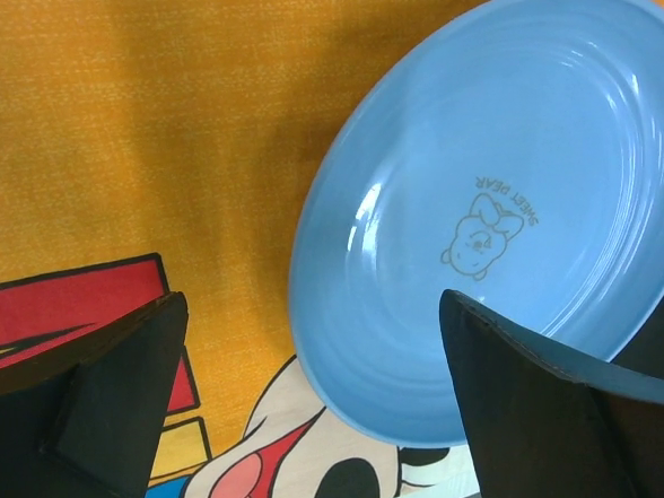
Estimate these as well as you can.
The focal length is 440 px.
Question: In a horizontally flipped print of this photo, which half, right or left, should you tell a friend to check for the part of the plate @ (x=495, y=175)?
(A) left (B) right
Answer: (A)

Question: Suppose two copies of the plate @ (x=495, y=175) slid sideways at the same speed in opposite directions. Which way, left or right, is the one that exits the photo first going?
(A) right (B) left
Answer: (A)

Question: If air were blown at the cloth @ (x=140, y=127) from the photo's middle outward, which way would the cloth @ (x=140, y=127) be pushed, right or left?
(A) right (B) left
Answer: (B)

